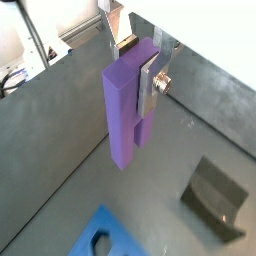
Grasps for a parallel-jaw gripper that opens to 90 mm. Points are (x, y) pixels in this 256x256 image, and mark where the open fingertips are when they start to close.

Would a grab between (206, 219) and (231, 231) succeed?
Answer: No

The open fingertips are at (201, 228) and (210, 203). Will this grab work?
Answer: Yes

